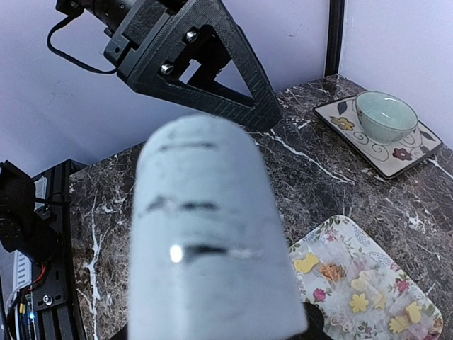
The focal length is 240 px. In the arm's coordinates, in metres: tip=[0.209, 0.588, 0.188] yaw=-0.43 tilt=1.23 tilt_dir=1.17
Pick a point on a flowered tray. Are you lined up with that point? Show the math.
Flowered tray: pixel (354, 278)
Where the gripper would land if lowered vertically: (236, 335)
Error right in the image ≈ 0.138 m
Error up in the image ≈ 0.045 m
Image right, in the arm's axes = (cos(yaw), sin(yaw)) = (cos(-0.43), sin(-0.43)) = (0.909, -0.417)
Image up, in the arm's axes = (-sin(yaw), cos(yaw)) = (0.417, 0.909)
Move = error right × image right + error up × image up = 0.138 × (0.909, -0.417) + 0.045 × (0.417, 0.909) = (0.144, -0.017) m
Goal = tip + move = (0.209, 0.588) + (0.144, -0.017) = (0.353, 0.571) m
Length of the move = √(0.144² + (-0.017)²) = 0.145 m
Lined up (within 0.02 m)? 0.145 ≥ 0.02, so no
